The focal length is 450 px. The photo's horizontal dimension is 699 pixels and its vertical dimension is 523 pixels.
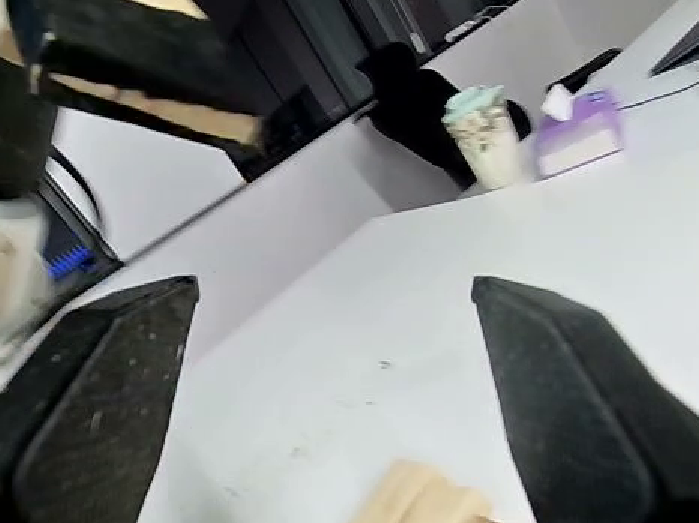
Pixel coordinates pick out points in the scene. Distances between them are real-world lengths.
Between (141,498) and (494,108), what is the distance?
0.66 metres

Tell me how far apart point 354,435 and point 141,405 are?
343 mm

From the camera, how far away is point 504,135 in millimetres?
661

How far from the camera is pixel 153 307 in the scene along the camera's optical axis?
0.264 feet

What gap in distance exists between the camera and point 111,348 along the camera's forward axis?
2.65 inches

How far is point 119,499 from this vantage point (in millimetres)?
69

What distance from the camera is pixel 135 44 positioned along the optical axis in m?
0.08

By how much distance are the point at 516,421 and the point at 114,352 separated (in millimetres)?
68

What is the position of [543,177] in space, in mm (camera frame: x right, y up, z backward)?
(290, 125, -679)

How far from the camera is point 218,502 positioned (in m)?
0.42

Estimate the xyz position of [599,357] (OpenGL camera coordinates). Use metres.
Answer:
(0.035, -0.013, -0.063)

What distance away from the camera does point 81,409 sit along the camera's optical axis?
61 mm

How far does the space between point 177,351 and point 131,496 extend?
2.7 cm

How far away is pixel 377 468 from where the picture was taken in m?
0.34

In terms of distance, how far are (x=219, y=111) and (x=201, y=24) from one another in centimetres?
2.3

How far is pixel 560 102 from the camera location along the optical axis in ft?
2.02

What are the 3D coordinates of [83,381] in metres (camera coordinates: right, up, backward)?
(-0.036, -0.016, -0.061)
